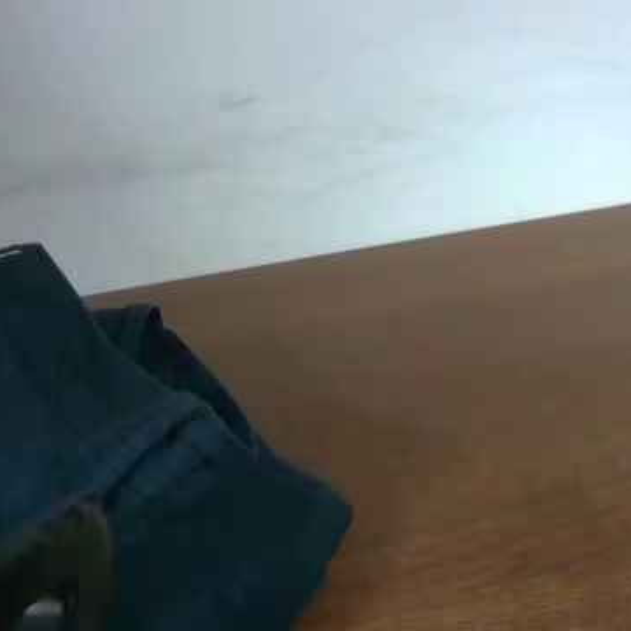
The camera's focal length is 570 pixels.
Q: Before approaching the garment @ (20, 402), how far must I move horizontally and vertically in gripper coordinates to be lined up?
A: 14.6 cm to the left; 5.7 cm down.
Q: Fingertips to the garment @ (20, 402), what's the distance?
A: ~19.5 cm.
